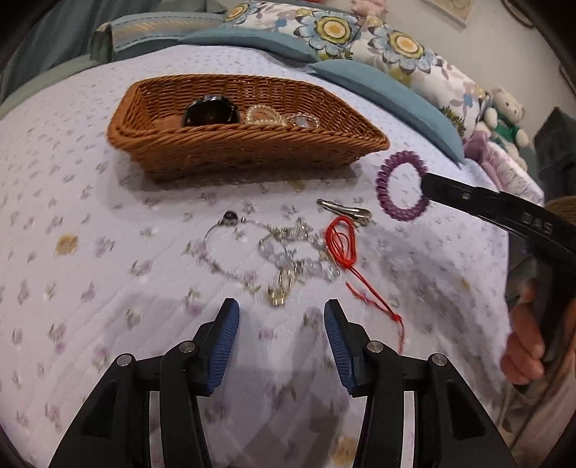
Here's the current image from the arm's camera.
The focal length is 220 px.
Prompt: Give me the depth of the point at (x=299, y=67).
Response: 61.7 centimeters

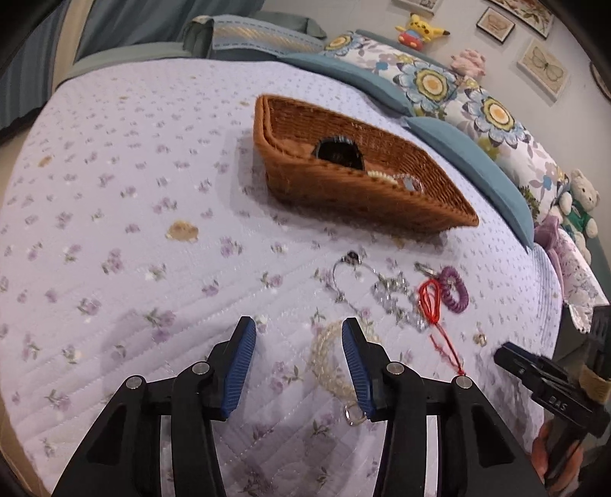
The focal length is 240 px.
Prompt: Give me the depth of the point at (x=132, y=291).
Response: 10.7 centimeters

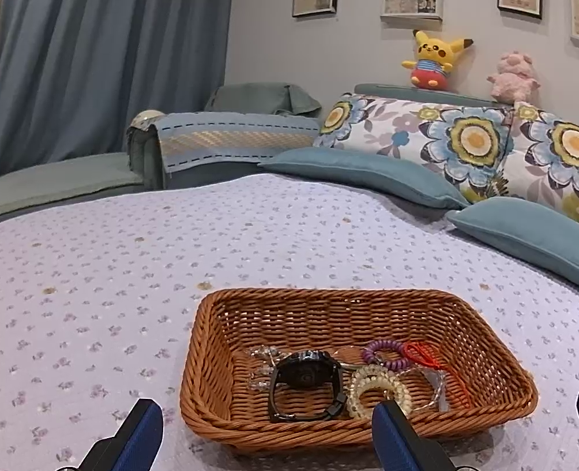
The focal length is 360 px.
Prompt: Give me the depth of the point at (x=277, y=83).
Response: 185.2 centimeters

